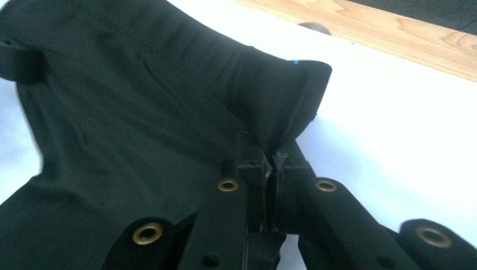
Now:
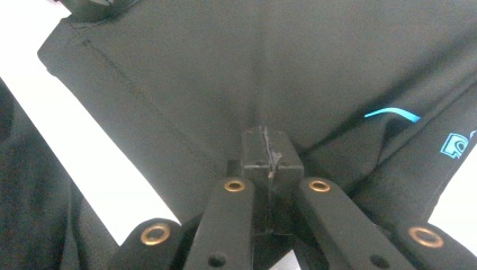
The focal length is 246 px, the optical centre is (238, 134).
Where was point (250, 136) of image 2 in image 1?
moved
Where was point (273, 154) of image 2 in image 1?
moved
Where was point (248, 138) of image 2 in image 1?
moved
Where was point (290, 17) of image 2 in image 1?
out of view
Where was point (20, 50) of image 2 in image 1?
out of view
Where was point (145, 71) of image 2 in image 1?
out of view
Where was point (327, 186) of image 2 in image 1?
on the gripper
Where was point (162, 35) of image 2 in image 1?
out of view
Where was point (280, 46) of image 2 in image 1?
out of view
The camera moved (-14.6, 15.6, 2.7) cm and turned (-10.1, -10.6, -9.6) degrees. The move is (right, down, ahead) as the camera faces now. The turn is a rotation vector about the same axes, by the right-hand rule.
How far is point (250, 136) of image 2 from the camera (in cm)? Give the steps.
Match in image 1: it moved, so can't triangulate
Depth ≈ 9.5 cm
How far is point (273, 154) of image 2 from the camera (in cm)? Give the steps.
Match in image 1: it moved, so can't triangulate
Depth ≈ 8.2 cm
